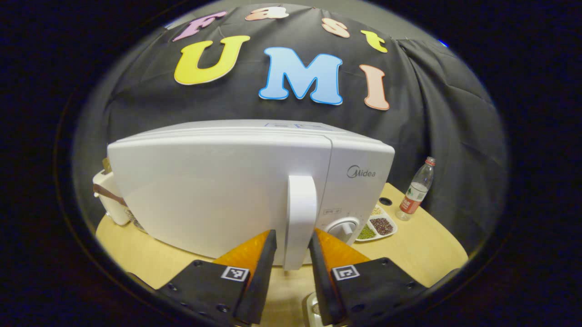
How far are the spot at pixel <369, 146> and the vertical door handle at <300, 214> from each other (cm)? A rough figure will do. 9 cm
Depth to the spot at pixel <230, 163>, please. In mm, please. 111 mm
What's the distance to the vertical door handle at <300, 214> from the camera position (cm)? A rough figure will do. 10 cm
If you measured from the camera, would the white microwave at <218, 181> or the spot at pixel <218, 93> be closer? the white microwave at <218, 181>
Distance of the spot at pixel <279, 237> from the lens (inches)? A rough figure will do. 6 in
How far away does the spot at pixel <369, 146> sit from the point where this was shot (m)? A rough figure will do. 0.12 m
